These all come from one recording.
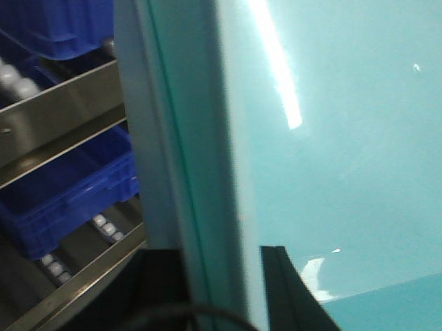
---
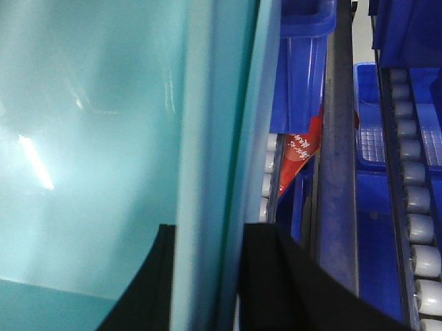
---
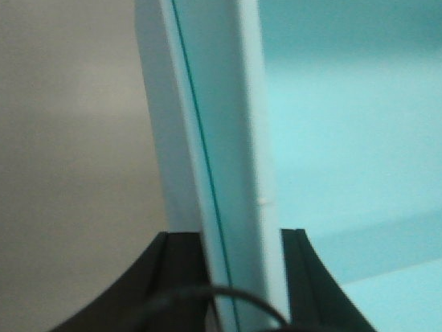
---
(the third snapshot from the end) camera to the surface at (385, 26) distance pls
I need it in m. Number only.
0.199
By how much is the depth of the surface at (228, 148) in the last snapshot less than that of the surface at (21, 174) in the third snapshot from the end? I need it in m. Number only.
0.385
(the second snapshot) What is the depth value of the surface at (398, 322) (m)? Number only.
0.066
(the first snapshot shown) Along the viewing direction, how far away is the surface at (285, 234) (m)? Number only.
0.183
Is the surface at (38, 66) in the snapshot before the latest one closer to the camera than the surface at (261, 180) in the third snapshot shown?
no
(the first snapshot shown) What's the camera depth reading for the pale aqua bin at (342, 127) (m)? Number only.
0.191
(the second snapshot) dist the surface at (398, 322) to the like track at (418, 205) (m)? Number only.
0.380
